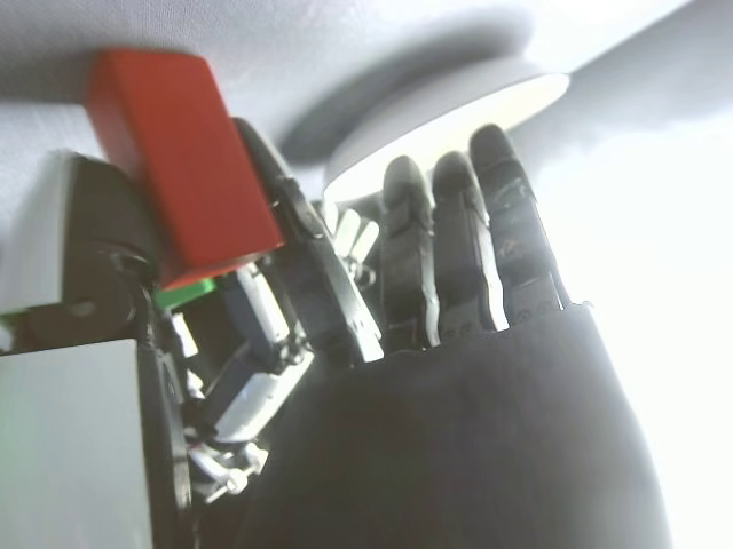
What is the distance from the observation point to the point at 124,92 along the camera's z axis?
8.9 centimetres

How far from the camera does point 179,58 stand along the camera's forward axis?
0.10m

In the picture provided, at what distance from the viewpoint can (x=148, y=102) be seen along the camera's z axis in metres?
0.09

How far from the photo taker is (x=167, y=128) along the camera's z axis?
94 mm

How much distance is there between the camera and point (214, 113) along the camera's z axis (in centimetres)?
10.1

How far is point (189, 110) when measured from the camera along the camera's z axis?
0.321 ft

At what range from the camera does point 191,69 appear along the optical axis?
10.1 centimetres

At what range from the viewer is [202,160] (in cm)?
9.5

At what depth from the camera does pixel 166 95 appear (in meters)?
0.10
